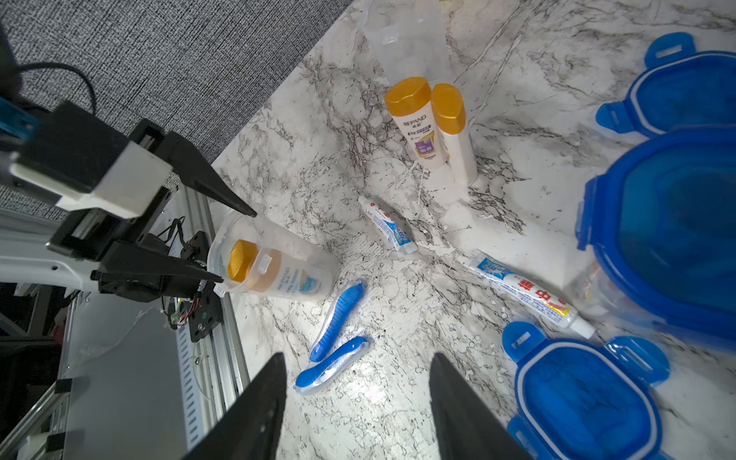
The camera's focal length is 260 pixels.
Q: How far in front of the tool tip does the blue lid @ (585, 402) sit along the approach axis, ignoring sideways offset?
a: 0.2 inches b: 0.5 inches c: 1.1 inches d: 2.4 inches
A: d
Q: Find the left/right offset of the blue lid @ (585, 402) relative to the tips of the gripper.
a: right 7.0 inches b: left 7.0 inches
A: a
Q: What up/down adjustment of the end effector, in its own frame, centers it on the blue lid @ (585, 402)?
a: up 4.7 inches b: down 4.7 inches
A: b
